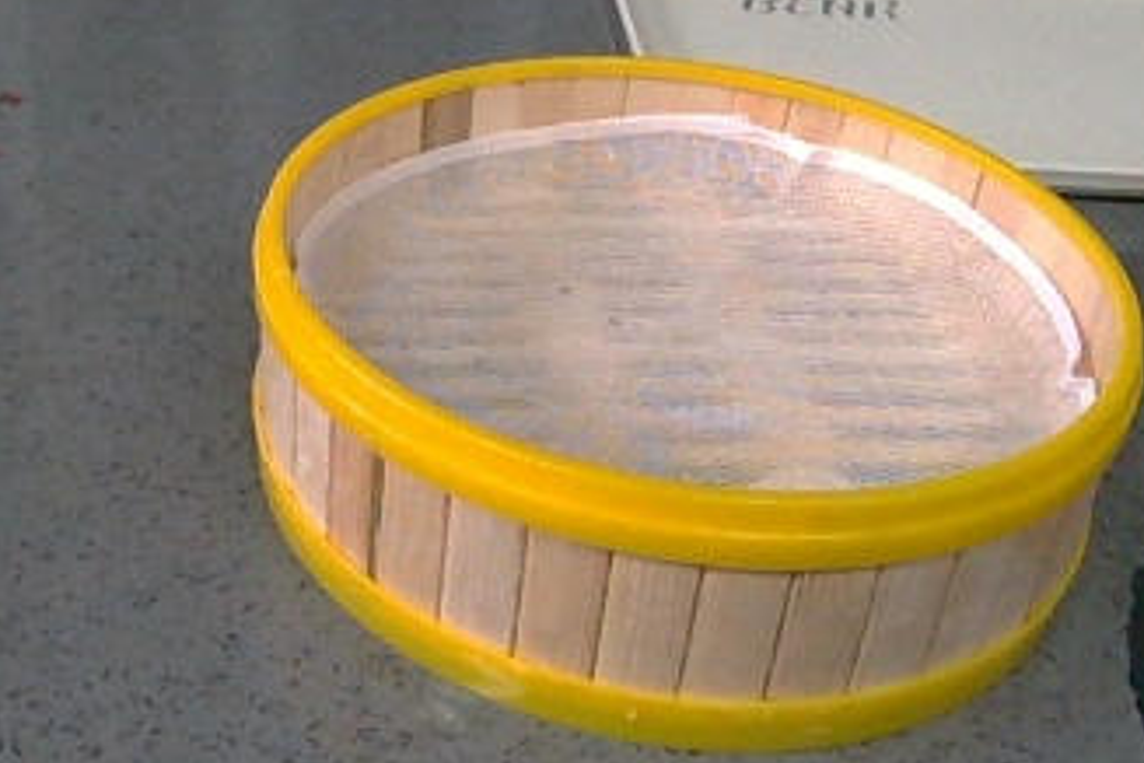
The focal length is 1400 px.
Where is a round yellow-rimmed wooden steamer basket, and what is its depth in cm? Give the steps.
Location: (627, 607)
Opposite edges: (263, 334), (1098, 473)
Apparent size = √((1098 − 263)² + (473 − 334)²) = 846 px
Actual size ≈ 18.1 cm
Distance = focal length × actual size / apparent size = 1400 × 18.1 / 846 = 30.0 cm
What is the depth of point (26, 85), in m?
0.563
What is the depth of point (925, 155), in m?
0.413
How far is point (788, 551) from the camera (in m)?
0.267
